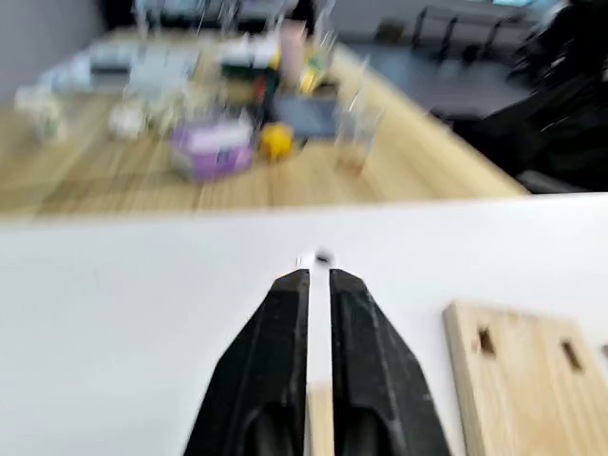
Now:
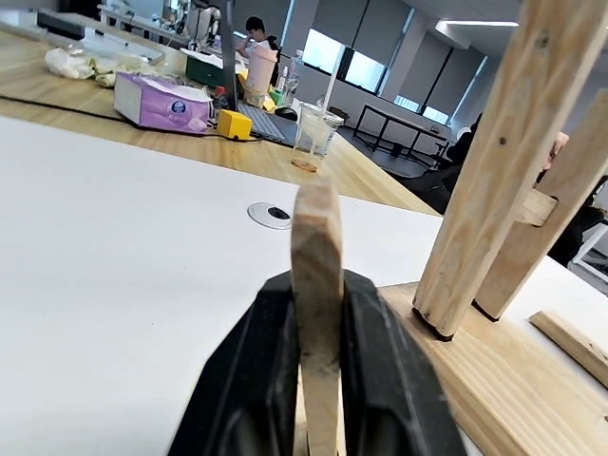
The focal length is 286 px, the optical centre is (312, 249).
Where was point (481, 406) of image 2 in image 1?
out of view
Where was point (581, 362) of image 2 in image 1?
out of view
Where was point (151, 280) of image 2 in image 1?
hidden
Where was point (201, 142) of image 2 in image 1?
[250, 176]
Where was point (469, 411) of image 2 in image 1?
out of view
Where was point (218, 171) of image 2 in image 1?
[267, 218]
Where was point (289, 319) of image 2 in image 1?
on the gripper
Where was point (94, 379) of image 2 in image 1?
out of view
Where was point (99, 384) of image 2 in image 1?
out of view
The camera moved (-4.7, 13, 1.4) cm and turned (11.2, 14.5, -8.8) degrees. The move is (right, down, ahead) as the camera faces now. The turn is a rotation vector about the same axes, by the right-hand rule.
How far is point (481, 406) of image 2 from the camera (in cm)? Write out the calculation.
Same point in image 1: out of view, so can't triangulate
Depth ≈ 19.5 cm
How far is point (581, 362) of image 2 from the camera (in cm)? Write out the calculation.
Same point in image 1: out of view, so can't triangulate
Depth ≈ 32.0 cm
